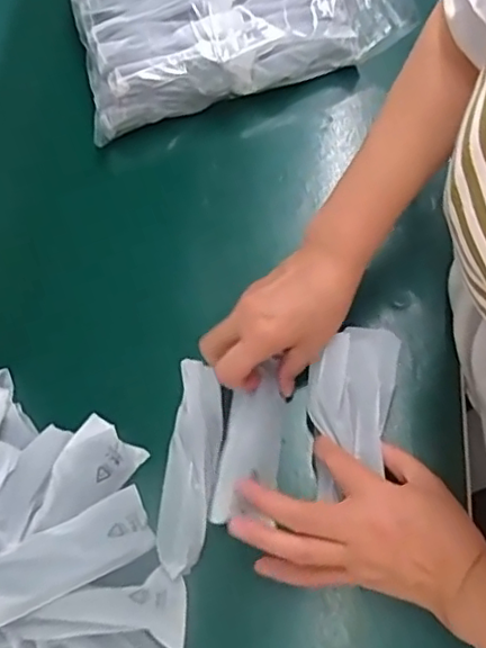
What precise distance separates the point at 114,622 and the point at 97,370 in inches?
11.82

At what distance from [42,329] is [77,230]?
0.107 m

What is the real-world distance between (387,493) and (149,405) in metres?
0.347

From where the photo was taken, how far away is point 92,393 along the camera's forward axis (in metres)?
0.712

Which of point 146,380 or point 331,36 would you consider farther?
point 146,380

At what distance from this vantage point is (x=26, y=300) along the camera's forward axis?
2.162 feet

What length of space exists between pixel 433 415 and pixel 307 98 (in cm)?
34.3

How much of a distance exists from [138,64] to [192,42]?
55 millimetres

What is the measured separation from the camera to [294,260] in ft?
1.601

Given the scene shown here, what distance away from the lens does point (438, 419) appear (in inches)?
20.98

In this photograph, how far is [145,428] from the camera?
28.84 inches

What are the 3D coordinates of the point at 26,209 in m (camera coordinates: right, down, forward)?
(-0.206, -0.110, 0.627)

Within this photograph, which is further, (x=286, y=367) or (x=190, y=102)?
(x=190, y=102)

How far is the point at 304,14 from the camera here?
0.623 m

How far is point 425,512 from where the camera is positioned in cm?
44.4

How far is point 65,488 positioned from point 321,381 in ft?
0.669

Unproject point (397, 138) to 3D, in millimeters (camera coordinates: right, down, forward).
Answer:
(109, -130, 450)

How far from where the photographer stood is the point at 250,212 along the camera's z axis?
0.722m

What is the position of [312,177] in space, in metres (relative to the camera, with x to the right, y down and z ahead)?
(0.077, -0.163, 0.717)

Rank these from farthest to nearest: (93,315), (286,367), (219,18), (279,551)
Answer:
1. (93,315)
2. (219,18)
3. (286,367)
4. (279,551)

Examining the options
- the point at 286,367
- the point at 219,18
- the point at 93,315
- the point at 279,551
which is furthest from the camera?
the point at 93,315

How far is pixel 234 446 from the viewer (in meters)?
0.499

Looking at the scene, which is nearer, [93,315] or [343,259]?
[343,259]
